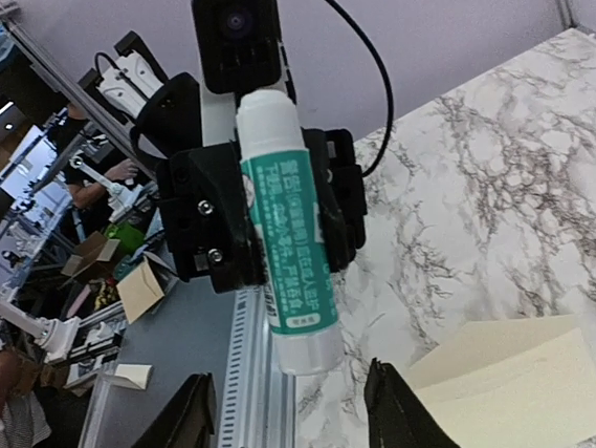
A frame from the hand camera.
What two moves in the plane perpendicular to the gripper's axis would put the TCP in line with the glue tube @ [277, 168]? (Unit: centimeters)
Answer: Move 0.1 cm to the left and 5.6 cm up.
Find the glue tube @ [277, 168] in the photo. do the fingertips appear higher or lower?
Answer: The fingertips are lower in the photo.
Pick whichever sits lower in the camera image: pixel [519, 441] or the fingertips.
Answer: In the camera image, pixel [519, 441] appears lower than the fingertips.
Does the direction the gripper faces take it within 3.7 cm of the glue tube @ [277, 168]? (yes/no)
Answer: No
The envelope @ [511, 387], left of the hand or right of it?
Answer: Easy: right.
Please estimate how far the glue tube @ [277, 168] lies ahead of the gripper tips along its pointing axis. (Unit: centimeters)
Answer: The glue tube @ [277, 168]: 2.6 cm.
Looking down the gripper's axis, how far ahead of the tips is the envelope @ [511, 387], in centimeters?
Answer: The envelope @ [511, 387]: 10.5 cm.
